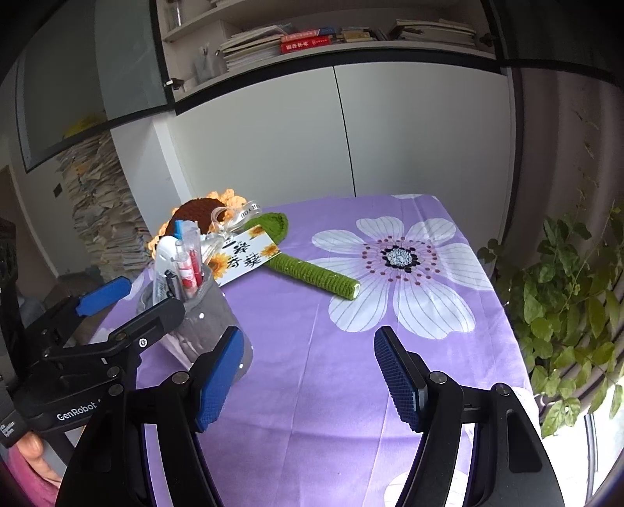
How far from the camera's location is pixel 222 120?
0.560 metres

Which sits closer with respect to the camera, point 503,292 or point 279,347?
point 279,347

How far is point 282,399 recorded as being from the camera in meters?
0.175

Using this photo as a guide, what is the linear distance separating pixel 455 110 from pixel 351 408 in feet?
2.279

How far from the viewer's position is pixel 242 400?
17.8 centimetres

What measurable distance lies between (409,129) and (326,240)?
429mm

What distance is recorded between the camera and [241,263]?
301 mm

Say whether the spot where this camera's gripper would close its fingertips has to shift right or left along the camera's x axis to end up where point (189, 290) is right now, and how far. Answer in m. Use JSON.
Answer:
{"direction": "left", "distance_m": 0.082}

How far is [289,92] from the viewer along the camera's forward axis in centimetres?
50.0

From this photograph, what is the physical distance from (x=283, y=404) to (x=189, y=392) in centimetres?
12.5

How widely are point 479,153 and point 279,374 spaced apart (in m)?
0.730

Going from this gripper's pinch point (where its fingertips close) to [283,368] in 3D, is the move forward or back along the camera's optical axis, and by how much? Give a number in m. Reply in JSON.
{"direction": "forward", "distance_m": 0.071}

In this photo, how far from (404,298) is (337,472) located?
0.177 m

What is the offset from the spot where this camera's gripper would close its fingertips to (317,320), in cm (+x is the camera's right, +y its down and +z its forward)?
(0.7, 1.8, 10.9)

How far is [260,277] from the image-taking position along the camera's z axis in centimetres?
31.3

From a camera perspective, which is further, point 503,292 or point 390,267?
point 503,292

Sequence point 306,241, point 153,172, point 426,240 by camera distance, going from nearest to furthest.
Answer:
point 426,240 → point 306,241 → point 153,172

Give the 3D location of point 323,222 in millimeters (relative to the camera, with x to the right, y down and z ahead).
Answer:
(23, -75, 400)

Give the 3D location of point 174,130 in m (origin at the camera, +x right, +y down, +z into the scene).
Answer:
(-0.425, -0.428, 0.581)

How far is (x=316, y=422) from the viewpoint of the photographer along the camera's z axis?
15.5cm

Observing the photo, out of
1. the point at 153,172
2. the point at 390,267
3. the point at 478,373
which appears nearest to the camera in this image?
the point at 478,373

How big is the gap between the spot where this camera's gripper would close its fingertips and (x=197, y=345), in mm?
90

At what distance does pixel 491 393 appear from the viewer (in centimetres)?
6.1

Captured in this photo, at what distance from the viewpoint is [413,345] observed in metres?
0.191

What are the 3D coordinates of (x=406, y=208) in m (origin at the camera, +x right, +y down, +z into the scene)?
(0.171, -0.104, 0.391)

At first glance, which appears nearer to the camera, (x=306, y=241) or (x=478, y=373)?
(x=478, y=373)

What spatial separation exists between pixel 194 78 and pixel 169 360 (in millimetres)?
811
